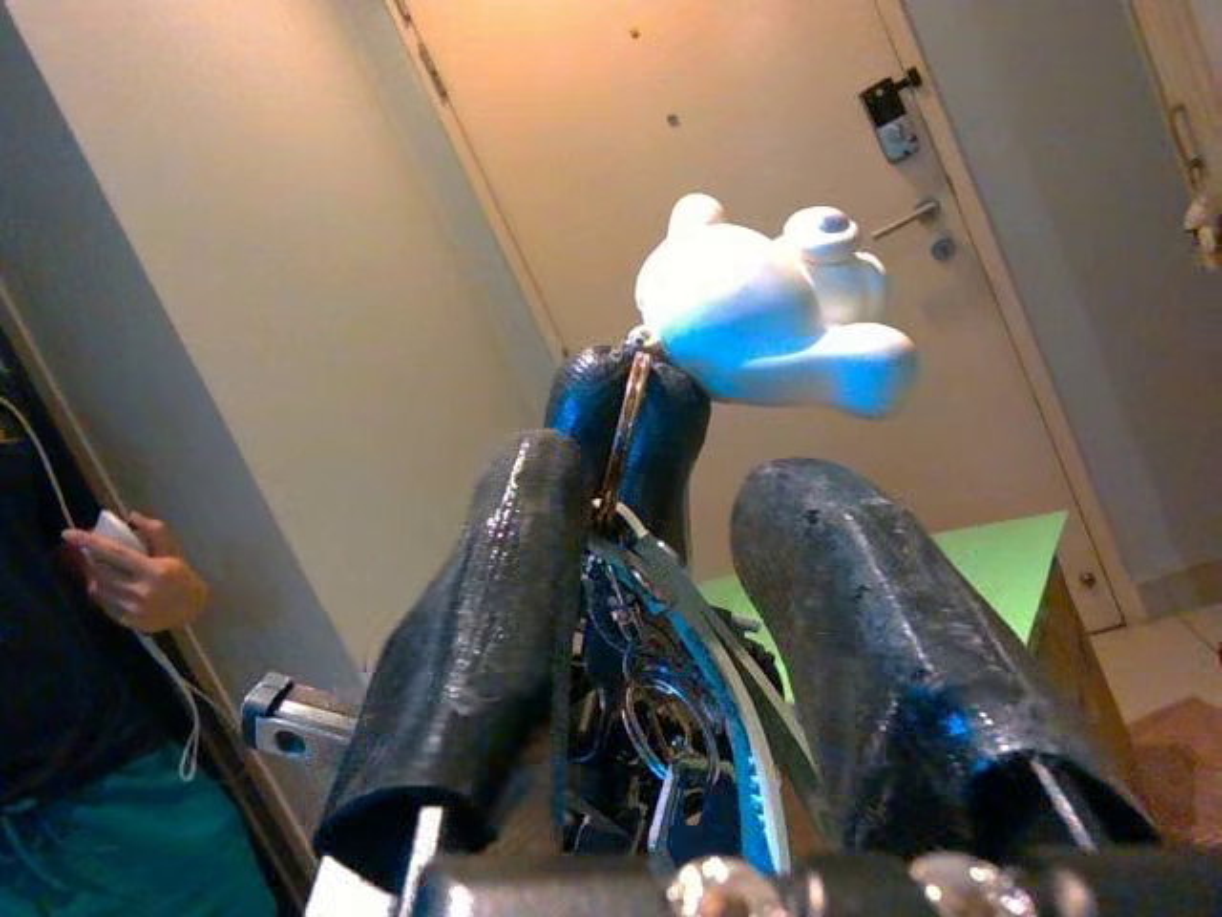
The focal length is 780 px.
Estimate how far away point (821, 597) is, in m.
0.076
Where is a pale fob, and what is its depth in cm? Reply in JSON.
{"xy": [766, 316], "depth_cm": 12.7}
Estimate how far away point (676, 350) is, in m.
0.132
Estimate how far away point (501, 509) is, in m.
0.077
